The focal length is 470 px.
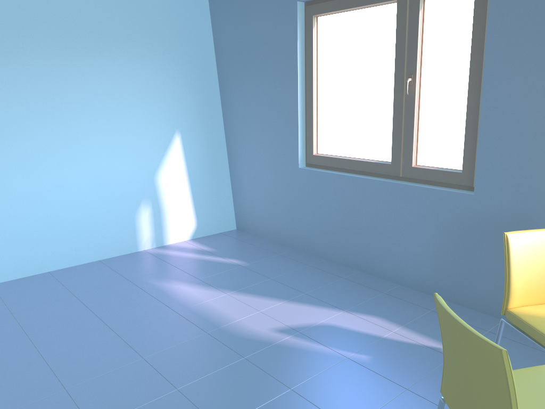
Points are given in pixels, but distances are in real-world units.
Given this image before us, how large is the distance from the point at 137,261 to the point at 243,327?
149cm

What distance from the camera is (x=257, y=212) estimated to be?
4.38m

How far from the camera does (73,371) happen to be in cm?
234

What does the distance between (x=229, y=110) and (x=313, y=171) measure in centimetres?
119

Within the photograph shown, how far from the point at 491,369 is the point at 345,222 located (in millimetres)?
2358

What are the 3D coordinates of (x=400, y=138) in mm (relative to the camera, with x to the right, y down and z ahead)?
(848, -439, 3128)

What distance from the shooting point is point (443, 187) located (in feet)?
9.70

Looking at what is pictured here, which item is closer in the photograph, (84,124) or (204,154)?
(84,124)

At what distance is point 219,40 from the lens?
4377 millimetres

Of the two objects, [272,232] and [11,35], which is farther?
[272,232]

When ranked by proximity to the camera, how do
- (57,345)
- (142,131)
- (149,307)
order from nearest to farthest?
(57,345) < (149,307) < (142,131)

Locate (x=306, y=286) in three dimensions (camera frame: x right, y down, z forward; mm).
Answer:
(235, 571, 3278)

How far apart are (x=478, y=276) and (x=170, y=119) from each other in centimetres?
280

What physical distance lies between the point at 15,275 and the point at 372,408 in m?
2.82

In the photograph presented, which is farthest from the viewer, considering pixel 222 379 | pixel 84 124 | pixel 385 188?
pixel 84 124

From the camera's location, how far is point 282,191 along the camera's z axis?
406cm

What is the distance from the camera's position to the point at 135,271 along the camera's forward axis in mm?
3641

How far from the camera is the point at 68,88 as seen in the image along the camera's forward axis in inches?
143

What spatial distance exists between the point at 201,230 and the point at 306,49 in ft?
6.24

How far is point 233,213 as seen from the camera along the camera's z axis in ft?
15.3

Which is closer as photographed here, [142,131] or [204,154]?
[142,131]

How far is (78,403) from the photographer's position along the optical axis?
2092mm

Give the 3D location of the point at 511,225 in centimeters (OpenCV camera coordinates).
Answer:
(133, 12, 261)
